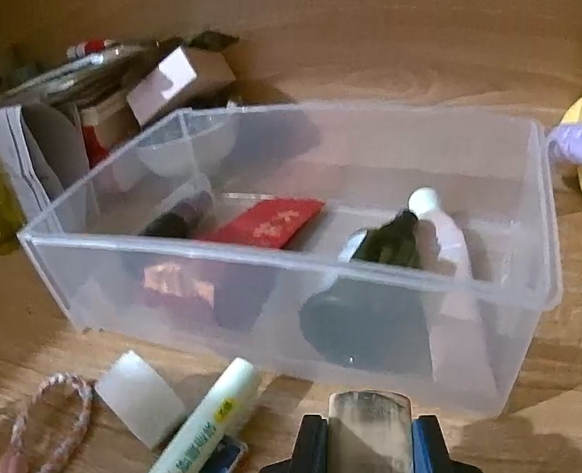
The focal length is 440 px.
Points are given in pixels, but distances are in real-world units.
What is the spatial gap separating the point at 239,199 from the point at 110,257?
0.16 m

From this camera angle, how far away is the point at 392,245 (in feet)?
0.65

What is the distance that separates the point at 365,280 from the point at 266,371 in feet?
0.30

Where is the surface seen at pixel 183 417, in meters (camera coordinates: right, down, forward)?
(-0.049, 0.077, 0.176)

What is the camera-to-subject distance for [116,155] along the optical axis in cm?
27.6

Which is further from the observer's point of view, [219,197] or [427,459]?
[219,197]

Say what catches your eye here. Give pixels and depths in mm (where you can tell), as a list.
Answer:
- white tape roll [139, 398]: 164 mm
- white bottle [444, 227]: 240 mm
- pale marker [196, 454]: 152 mm
- red envelope [270, 224]: 290 mm
- clear plastic box [543, 219]
- dark bottle [384, 248]: 196 mm

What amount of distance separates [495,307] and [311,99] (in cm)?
31.8

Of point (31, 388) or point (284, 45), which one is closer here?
point (31, 388)

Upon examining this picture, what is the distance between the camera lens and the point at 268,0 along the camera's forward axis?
355 millimetres

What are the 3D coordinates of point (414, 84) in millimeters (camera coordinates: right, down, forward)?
(102, -136, 357)

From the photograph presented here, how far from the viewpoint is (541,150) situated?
0.19m

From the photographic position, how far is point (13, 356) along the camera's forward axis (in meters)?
0.26

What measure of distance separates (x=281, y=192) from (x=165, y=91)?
14.1cm

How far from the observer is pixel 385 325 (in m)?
0.15

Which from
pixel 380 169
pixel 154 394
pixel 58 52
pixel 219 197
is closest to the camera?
pixel 154 394

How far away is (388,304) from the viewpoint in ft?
0.46

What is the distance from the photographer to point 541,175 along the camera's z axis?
0.566ft
